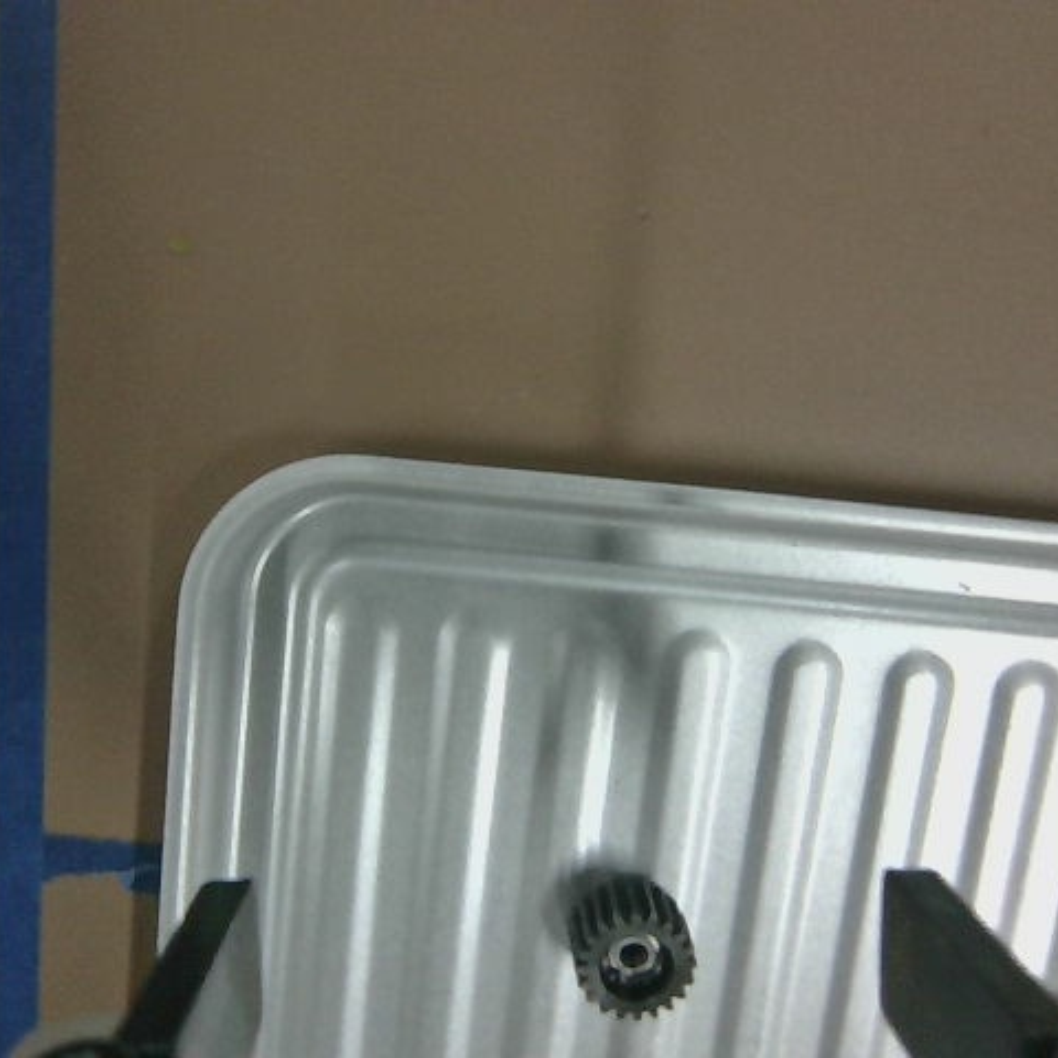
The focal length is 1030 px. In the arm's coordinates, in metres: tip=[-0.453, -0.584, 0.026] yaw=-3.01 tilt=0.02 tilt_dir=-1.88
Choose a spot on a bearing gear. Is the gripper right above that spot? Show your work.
Bearing gear: pixel (631, 946)
Where the gripper would land: (549, 825)
Error right in the image ≈ 0.014 m
Error up in the image ≈ -0.021 m
Image right, in the arm's axes = (cos(yaw), sin(yaw)) = (cos(-3.01), sin(-3.01)) = (-0.991, -0.131)
Image up, in the arm's axes = (-sin(yaw), cos(yaw)) = (0.131, -0.991)
Move = error right * image right + error up * image up = 0.014 * (-0.991, -0.131) + (-0.021) * (0.131, -0.991) = (-0.017, 0.019) m
New position = tip + move = (-0.453, -0.584) + (-0.017, 0.019) = (-0.470, -0.565) m
Length of the move = sqrt((-0.017)^2 + 0.019^2) = 0.025 m
Lined up (within 0.02 m)? 0.025 >= 0.02, so no
